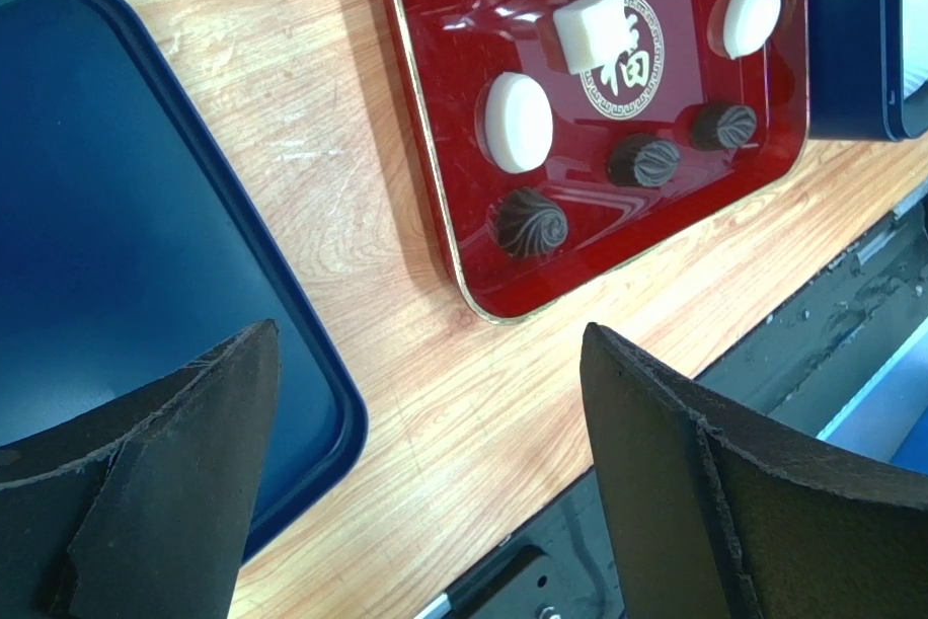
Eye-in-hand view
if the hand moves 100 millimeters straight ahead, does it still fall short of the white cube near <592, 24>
yes
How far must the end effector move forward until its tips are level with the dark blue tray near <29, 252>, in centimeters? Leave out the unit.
3.7
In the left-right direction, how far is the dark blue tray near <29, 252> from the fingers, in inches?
left by 4.4
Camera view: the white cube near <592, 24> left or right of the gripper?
right
